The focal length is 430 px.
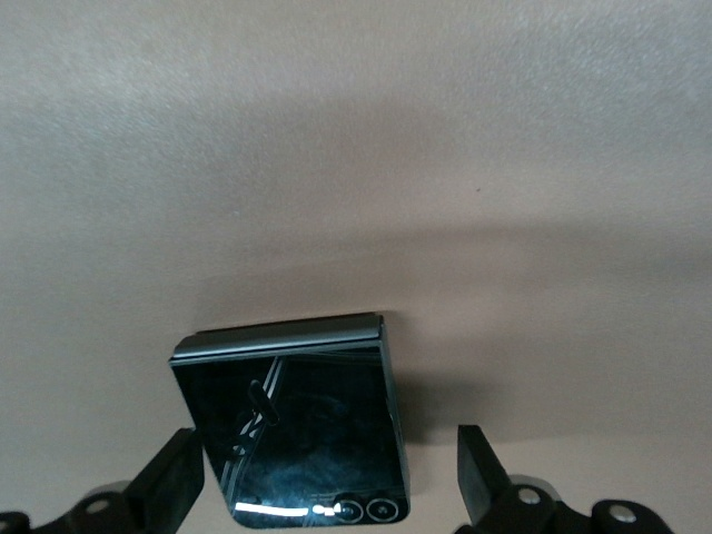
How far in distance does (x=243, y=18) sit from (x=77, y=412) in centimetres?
15.5

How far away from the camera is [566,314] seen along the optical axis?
13.6cm

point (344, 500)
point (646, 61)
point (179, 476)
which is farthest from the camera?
point (344, 500)

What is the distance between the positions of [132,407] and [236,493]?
51 mm

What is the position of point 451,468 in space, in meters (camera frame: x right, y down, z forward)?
(0.035, 0.075, 0.163)

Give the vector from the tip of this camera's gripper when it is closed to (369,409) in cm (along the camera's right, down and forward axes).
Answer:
(1.4, -1.7, -2.4)

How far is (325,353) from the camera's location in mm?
134

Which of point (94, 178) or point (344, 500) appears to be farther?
point (344, 500)

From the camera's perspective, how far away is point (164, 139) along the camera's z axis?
0.412 ft

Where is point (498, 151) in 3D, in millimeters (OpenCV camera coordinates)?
(39, -33, 120)

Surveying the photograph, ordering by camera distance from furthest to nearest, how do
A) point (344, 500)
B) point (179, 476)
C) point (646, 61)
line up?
1. point (344, 500)
2. point (179, 476)
3. point (646, 61)

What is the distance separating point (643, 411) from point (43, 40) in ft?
0.710

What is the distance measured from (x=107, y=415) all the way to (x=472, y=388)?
13.9 cm

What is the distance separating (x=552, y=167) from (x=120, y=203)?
130 mm

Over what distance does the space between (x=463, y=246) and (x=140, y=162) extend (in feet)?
0.329

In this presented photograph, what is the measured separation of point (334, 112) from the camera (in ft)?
0.391

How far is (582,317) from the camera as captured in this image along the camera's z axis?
13.6 centimetres

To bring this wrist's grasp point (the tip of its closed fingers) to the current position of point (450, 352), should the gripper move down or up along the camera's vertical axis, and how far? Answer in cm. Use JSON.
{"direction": "up", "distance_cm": 3.5}

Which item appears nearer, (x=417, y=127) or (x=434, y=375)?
(x=417, y=127)

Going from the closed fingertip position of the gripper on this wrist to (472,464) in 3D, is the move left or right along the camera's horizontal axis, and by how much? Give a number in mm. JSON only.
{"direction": "right", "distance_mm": 44}

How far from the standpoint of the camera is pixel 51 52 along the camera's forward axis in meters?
0.119

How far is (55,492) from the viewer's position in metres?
0.184

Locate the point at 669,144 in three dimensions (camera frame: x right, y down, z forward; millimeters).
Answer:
(84, -34, 115)

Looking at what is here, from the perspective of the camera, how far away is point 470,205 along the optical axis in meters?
0.126

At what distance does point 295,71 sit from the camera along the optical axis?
11.6 cm

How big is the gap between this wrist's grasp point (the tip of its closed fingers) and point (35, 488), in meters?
0.134
